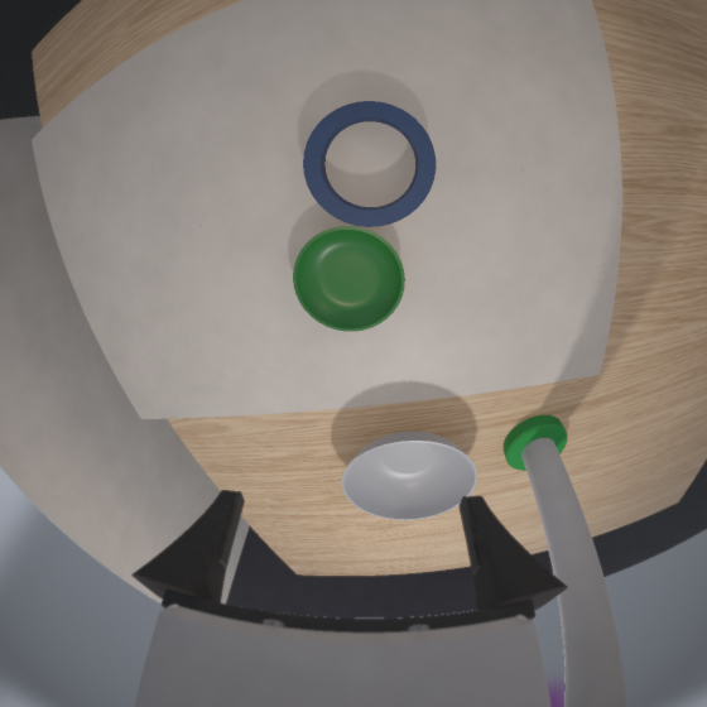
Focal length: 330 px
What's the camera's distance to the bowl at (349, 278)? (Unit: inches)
Somewhere near 11.8in.
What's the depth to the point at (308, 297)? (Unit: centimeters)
It's roughly 30.3cm from the lens.
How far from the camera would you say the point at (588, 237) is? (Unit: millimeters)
Approximately 255mm.
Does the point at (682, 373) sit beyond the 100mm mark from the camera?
Yes.
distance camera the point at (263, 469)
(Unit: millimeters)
About 466mm from the camera.
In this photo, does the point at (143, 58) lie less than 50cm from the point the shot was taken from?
Yes.
